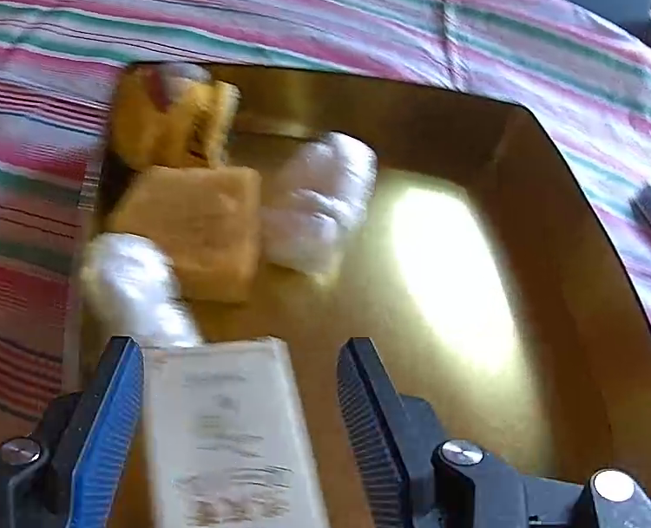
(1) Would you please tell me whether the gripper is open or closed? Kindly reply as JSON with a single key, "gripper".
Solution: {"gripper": "open"}
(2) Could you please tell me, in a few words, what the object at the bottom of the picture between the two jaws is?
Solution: A white box with printing
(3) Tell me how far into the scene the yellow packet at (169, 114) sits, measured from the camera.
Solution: 25.4 centimeters
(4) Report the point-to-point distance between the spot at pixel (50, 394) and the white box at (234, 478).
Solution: 10.1 centimeters
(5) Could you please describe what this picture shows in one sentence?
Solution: A gripper with two dark jaws reaches into a shiny gold tray on a striped cloth, where a white printed box, two shiny whitish wrapped items and a couple of yellow-orange items are gathered towards the left.
